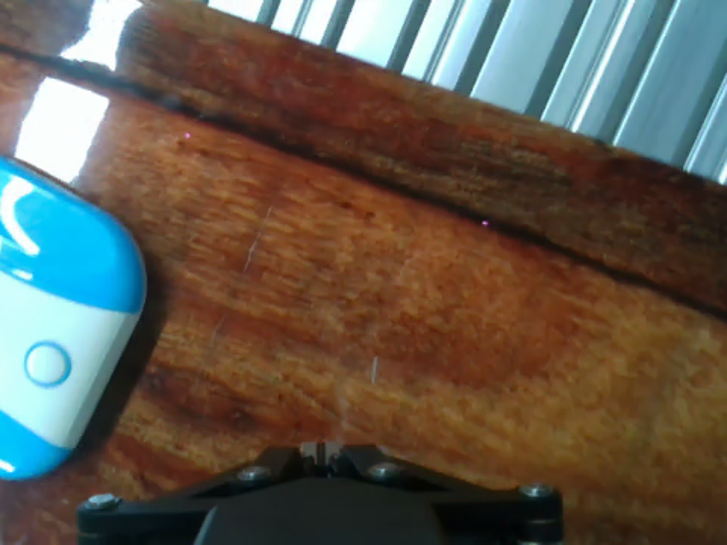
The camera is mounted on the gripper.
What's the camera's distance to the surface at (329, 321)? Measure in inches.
I'd estimate 15.5 inches.
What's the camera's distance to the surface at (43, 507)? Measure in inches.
I'd estimate 16.6 inches.
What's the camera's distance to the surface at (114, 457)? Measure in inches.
I'd estimate 16.3 inches.
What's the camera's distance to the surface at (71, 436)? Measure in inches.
I'd estimate 15.5 inches.
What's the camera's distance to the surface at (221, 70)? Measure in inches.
I'd estimate 15.5 inches.
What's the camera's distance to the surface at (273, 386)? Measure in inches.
I'd estimate 15.8 inches.
